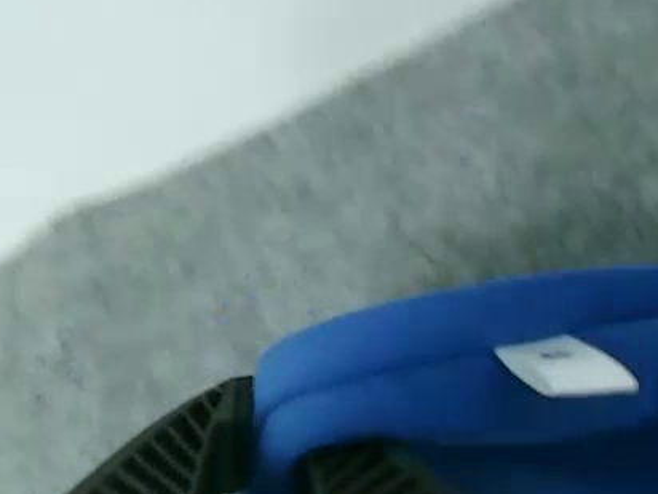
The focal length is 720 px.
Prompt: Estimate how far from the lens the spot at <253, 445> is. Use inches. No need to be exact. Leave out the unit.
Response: 5

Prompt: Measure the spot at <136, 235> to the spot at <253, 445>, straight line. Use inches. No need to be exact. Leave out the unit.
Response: 7

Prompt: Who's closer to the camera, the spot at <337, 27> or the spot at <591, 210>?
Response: spot at <591, 210>

